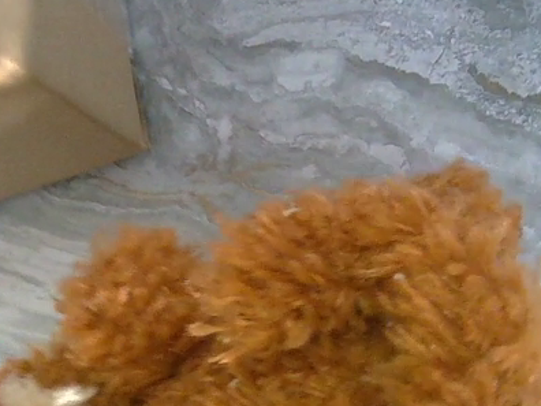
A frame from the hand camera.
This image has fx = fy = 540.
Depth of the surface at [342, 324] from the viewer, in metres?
It's about 0.109 metres away.
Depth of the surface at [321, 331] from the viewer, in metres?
It's about 0.109 metres away.
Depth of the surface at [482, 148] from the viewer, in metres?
It's about 0.186 metres away.
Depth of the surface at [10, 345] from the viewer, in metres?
It's about 0.208 metres away.
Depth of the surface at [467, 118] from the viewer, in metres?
It's about 0.189 metres away.
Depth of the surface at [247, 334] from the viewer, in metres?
It's about 0.109 metres away.
